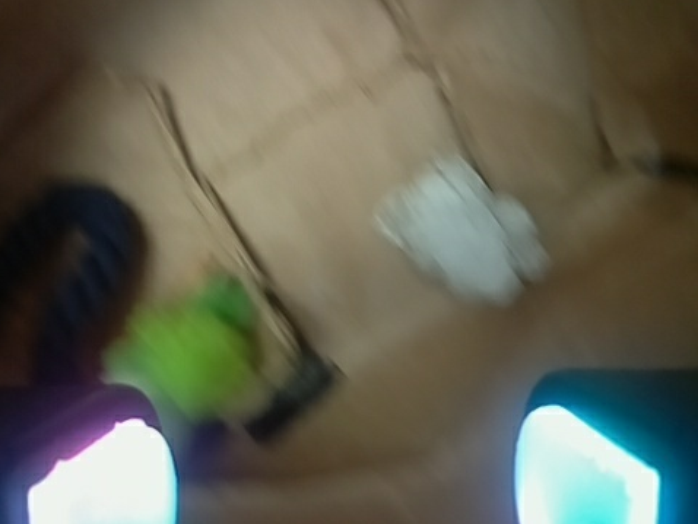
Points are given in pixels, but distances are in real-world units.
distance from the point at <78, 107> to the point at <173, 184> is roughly 6 cm
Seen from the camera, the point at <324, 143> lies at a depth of 20 cm.
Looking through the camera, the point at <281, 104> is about 20 cm away.
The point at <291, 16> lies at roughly 20 cm from the camera.
